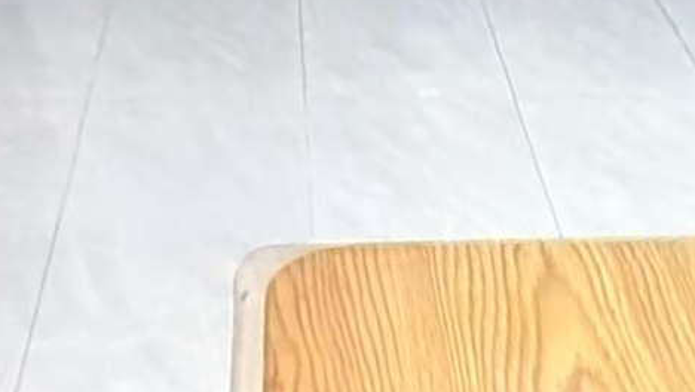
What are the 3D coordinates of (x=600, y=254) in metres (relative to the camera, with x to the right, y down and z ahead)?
(0.132, 0.031, 0.559)

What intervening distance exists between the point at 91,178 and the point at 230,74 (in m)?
0.384

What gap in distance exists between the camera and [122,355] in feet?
4.920

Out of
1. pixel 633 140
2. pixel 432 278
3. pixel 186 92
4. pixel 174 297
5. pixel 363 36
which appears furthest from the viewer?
pixel 363 36

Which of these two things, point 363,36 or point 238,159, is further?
point 363,36

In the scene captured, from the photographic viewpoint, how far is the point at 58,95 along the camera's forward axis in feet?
6.913

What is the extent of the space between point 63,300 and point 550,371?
118.8 cm

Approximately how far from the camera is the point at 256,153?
1.831 m

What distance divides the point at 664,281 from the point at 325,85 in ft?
5.670

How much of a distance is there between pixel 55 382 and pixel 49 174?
0.608m

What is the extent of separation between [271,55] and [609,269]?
1.614m

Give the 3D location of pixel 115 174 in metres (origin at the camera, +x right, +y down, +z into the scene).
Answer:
(-0.401, -0.037, 1.874)

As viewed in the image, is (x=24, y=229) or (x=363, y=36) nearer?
(x=24, y=229)

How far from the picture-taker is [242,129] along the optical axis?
1909 mm

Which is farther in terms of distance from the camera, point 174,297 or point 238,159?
point 238,159

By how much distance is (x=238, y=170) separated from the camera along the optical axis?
5.980 ft

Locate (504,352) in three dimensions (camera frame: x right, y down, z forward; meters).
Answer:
(0.074, 0.074, 0.505)

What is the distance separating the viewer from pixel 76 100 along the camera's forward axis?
2099 mm

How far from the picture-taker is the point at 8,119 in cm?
203.9

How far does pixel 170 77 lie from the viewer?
83.76 inches

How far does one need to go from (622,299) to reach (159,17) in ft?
6.275

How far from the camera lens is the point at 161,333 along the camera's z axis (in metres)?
1.546

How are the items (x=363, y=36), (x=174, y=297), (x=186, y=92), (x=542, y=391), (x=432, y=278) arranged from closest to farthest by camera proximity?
(x=542, y=391)
(x=432, y=278)
(x=174, y=297)
(x=186, y=92)
(x=363, y=36)
